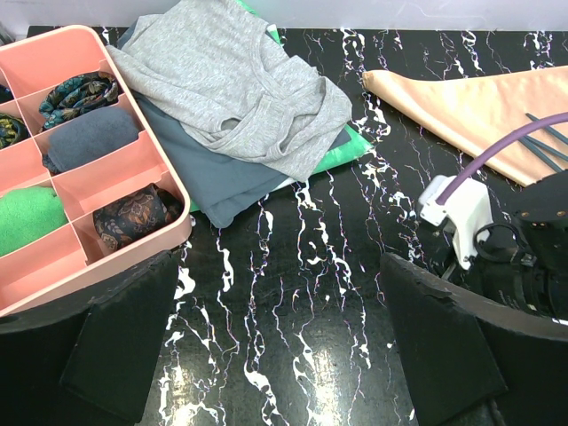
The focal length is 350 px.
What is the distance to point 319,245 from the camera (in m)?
0.442

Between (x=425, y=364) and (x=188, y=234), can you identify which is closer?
(x=425, y=364)

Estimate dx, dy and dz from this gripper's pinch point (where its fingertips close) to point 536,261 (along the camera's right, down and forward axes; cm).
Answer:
(20.7, 1.7, 13.0)

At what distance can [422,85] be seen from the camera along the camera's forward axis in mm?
542

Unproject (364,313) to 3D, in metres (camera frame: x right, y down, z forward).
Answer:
(0.095, 0.117, 0.416)

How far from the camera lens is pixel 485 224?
0.318 meters

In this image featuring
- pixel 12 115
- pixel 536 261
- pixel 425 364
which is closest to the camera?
pixel 425 364

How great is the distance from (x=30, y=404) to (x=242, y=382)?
347mm

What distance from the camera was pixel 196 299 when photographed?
404 mm

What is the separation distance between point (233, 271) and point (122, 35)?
382 millimetres

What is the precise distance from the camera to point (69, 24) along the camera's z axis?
53.4cm

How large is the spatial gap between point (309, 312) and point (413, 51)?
46.7cm

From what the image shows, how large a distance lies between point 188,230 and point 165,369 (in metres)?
0.156

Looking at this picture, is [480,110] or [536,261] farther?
[480,110]

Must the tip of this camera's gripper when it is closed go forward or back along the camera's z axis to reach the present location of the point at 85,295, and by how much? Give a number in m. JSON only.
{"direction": "back", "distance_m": 0.058}

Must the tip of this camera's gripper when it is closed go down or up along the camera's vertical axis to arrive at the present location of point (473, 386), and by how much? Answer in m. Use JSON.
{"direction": "down", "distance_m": 0.021}

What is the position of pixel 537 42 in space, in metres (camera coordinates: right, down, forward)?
(0.452, -0.312, 0.614)

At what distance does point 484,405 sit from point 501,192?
502mm

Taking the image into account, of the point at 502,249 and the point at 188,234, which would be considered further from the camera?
the point at 188,234

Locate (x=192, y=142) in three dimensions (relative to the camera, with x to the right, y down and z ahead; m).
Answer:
(-0.115, -0.091, 0.425)

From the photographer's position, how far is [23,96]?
0.412 m

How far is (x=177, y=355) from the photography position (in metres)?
0.381

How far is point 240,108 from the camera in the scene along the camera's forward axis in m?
0.443

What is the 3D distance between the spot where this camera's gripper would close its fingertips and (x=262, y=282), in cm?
27.7

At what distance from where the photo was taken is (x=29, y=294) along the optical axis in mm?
384

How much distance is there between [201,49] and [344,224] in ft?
1.007

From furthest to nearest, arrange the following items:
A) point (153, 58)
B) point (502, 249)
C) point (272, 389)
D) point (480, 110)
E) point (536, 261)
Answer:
point (480, 110) → point (153, 58) → point (272, 389) → point (502, 249) → point (536, 261)
